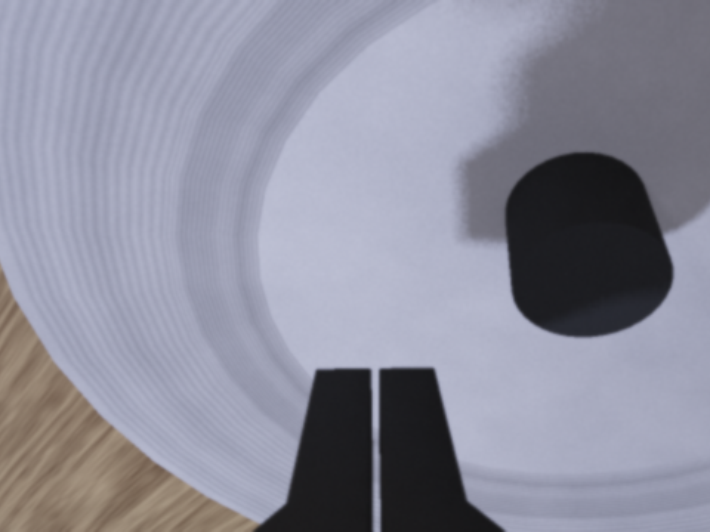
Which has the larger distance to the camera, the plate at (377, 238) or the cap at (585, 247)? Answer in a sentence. The plate is the farther one.
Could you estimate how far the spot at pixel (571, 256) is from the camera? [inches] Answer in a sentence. The depth is 4.4 in.
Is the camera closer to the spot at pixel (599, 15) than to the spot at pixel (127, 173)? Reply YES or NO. YES
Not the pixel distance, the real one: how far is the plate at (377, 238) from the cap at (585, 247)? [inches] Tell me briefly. approx 1.8 in
